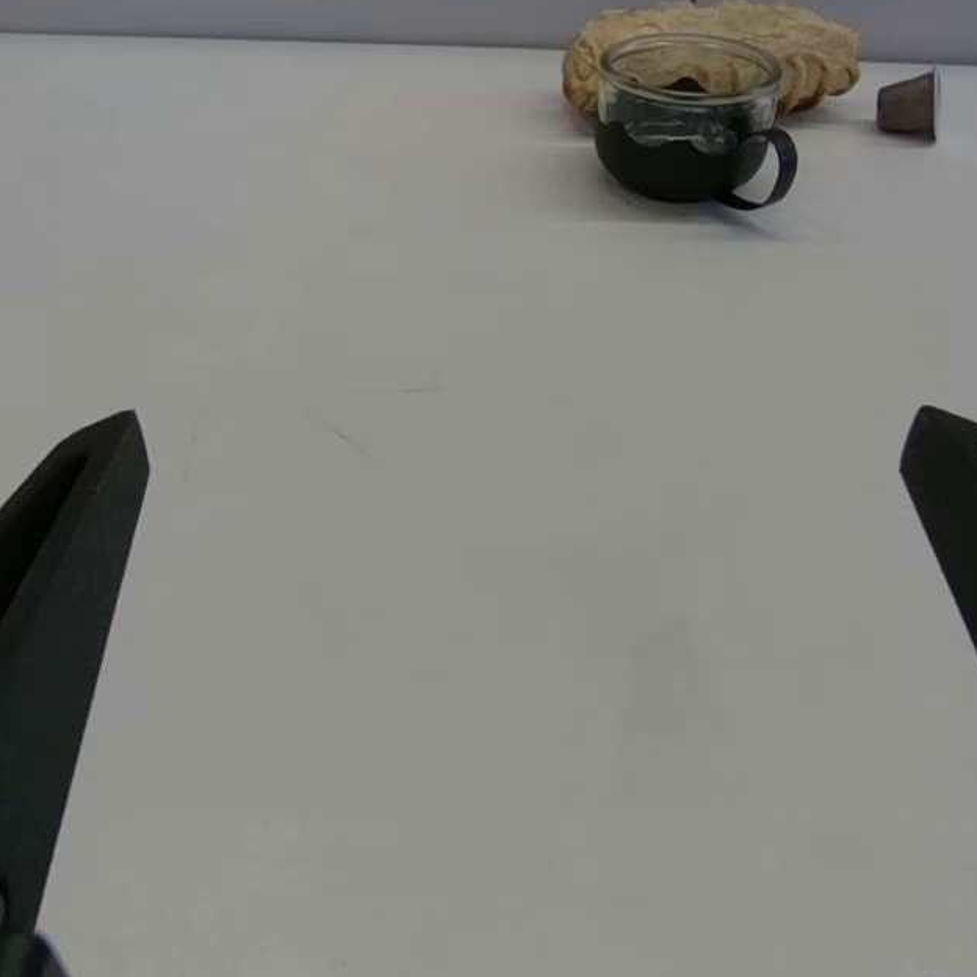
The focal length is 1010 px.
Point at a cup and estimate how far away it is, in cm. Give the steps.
Position in the image: (688, 135)
Edges: (598, 112), (773, 125)
Size in pixels = √((773 − 598)² + (125 − 112)²) = 175 px
Real size ≈ 7.2 cm
Depth = focal length × real size / size in pixels = 1010 × 7.2 / 175 = 41.6 cm
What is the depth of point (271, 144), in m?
0.477
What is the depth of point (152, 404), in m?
0.322
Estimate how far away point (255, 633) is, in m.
0.253
